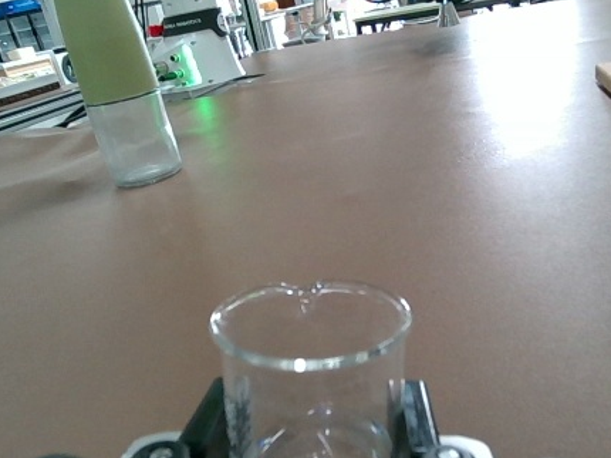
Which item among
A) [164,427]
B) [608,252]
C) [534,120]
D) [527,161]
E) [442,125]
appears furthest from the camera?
[442,125]

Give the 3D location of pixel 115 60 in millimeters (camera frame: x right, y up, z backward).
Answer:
(-171, 153, -510)

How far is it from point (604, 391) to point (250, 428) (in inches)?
4.89

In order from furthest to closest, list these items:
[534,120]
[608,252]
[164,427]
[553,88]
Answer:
[553,88] → [534,120] → [608,252] → [164,427]

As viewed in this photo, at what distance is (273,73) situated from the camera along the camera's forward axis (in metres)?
1.153

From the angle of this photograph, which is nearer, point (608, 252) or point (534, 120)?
point (608, 252)

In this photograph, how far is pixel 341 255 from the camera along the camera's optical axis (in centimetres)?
31.8

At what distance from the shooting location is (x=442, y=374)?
20.8cm

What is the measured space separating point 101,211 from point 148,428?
12.46 inches

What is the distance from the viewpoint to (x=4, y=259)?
43.3 centimetres

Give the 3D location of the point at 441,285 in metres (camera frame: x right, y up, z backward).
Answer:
(0.066, -0.027, -0.265)

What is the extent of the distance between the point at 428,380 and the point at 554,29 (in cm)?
99.0

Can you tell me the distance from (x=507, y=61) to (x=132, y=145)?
53.4 centimetres

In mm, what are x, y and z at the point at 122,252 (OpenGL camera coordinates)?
(-126, -16, -397)

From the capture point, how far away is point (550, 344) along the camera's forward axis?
20.8 cm

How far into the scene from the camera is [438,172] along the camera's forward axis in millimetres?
409

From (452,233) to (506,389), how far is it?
0.432ft

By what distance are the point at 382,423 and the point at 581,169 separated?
0.294 metres

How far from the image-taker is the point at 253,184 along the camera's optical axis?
477mm

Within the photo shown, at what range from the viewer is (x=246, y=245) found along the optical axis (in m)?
0.360

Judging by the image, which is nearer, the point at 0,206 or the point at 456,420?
the point at 456,420

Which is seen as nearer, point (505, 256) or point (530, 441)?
point (530, 441)

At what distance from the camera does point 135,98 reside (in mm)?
528
